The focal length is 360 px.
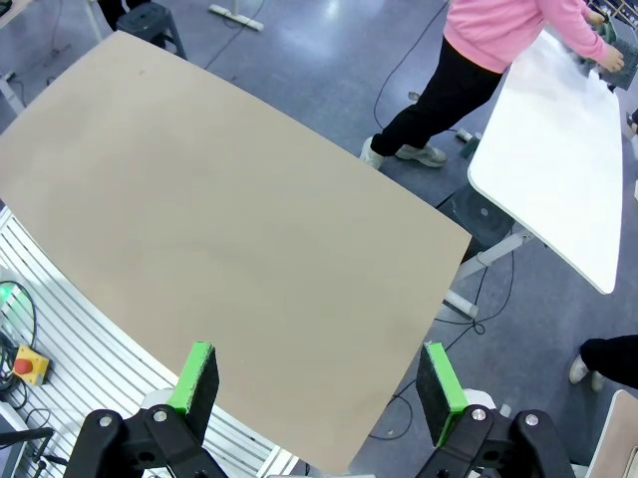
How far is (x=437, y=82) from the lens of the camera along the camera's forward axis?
119.2cm

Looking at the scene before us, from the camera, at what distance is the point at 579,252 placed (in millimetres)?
855

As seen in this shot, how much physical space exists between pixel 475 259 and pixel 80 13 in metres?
3.363

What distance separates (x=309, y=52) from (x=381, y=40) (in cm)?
57.1

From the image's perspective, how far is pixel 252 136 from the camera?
0.790 m

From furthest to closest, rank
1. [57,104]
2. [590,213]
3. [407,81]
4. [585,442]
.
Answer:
[407,81] > [585,442] > [590,213] > [57,104]

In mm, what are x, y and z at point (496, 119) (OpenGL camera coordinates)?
(527, 380, -953)

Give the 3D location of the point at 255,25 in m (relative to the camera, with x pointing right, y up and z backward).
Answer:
(-0.447, 1.508, -2.117)

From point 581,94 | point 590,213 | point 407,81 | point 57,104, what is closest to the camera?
point 57,104

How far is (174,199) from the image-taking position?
0.711 metres

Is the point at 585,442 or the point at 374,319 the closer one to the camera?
the point at 374,319

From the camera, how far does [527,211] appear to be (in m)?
0.861

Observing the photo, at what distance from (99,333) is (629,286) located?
2965 millimetres

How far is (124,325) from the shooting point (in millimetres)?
610

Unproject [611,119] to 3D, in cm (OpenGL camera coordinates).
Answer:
(126.8, 55.4, -114.0)

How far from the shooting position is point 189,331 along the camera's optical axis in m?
0.630

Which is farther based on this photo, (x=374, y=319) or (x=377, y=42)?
(x=377, y=42)

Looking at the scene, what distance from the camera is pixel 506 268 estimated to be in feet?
5.867

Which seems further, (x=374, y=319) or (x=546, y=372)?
(x=546, y=372)

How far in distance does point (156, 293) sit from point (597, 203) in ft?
4.189

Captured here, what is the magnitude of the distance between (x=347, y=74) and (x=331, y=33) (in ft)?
1.435

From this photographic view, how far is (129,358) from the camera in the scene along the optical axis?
0.711m

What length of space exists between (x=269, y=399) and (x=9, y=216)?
0.896 meters
